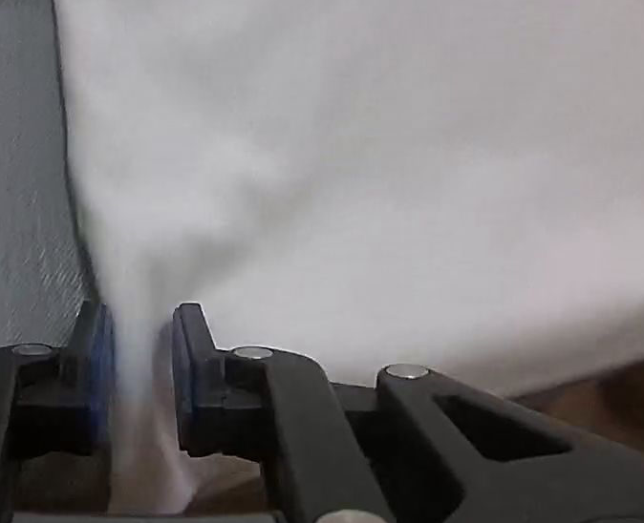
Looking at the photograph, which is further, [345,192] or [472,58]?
[472,58]

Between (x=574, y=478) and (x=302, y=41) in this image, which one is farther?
(x=302, y=41)

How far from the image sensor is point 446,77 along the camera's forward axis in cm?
24.4

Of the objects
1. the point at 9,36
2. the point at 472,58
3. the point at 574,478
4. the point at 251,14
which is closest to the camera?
the point at 574,478

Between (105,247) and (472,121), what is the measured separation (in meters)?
0.134

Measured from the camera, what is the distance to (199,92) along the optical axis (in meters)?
0.204

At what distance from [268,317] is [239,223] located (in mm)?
27

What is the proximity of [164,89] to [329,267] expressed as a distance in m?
0.070

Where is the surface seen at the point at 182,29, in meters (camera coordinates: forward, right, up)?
(0.206, -0.042, 0.071)

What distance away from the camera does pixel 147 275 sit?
0.175 m

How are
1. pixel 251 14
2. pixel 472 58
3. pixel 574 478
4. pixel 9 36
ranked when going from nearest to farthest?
pixel 574 478, pixel 9 36, pixel 251 14, pixel 472 58

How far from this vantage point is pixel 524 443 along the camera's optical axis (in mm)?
89

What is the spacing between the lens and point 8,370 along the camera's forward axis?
9.3 centimetres

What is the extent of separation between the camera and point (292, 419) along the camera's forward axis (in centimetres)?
8.9

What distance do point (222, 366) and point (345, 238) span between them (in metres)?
0.099

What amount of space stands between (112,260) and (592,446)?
13.0 centimetres

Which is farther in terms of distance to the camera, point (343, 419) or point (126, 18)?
point (126, 18)

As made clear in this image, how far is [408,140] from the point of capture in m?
0.229

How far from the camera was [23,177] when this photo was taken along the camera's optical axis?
0.179m

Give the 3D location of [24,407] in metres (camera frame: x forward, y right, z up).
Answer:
(0.093, -0.041, -0.022)

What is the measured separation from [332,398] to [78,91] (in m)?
0.133

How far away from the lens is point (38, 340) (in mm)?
172

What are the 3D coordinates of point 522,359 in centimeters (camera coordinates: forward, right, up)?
(21.5, 6.3, -3.1)
